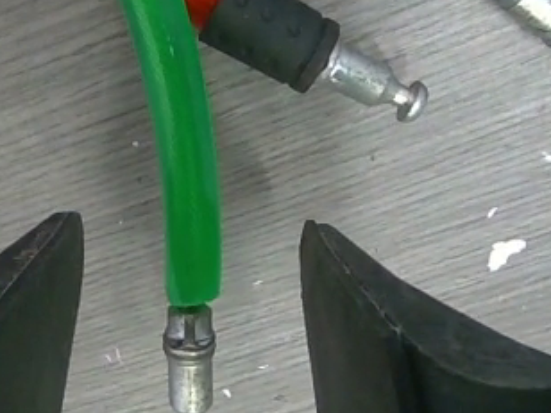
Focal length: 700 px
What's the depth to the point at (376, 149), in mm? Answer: 170
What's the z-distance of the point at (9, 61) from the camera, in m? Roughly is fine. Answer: 0.15
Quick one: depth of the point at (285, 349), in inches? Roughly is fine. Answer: 8
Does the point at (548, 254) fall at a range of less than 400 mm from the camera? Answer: yes
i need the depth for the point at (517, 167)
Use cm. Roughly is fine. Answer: 18
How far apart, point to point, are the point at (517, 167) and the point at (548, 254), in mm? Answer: 27
